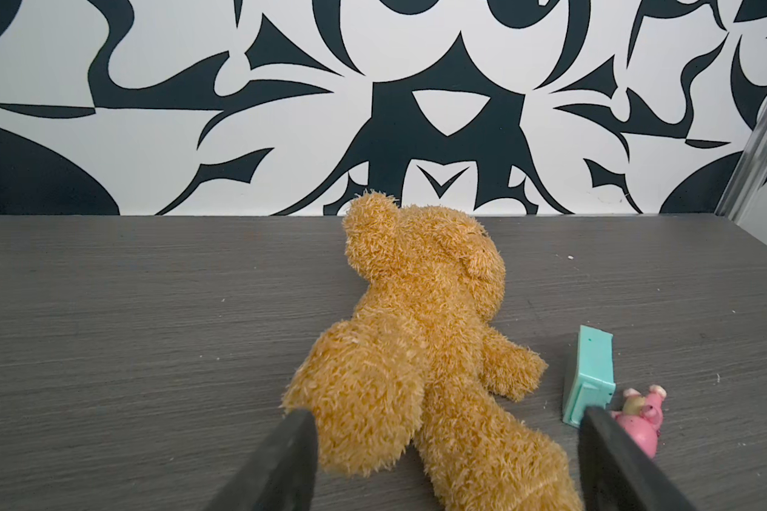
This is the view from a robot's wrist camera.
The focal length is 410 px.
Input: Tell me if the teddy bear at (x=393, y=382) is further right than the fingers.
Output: No.
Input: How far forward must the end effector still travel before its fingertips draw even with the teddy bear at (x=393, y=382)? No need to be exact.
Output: 8 cm.
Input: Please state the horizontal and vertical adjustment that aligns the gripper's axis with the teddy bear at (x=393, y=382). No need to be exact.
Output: 2 cm to the left, 7 cm down.
